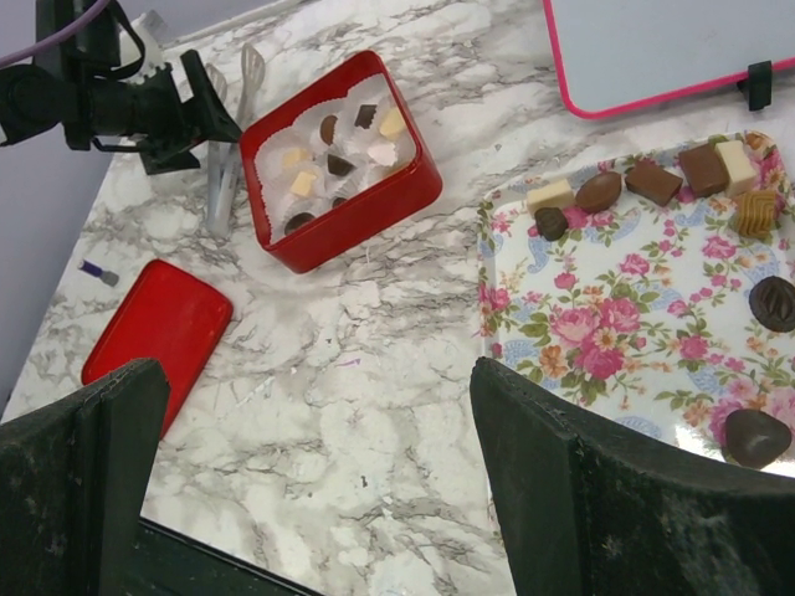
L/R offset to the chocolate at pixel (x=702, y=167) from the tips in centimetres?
27.3 centimeters to the right
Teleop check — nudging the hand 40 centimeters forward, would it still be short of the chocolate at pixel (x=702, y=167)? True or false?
false
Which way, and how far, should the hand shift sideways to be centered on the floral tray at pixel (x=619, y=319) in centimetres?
21.3 centimeters to the right
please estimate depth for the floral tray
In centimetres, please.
39.1 centimeters
